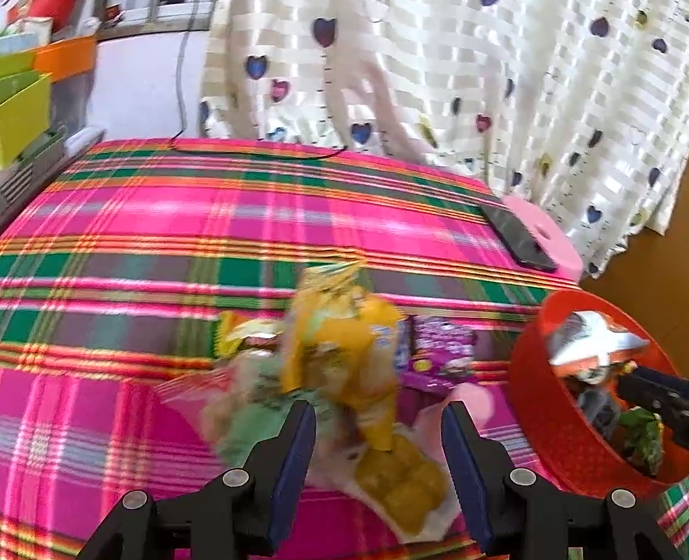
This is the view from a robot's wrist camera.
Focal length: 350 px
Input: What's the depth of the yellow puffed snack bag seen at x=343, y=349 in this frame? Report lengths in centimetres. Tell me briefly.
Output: Estimated at 15.2 cm.
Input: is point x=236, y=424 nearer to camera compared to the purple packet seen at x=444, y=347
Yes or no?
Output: Yes.
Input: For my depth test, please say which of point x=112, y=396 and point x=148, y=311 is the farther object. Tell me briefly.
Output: Point x=148, y=311 is more distant.
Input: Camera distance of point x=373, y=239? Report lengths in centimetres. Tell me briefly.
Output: Depth: 38.0 cm.
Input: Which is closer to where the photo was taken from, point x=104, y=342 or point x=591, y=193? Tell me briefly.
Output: The closer one is point x=104, y=342.
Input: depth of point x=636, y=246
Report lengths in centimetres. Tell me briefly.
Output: Maybe 79.9 cm.
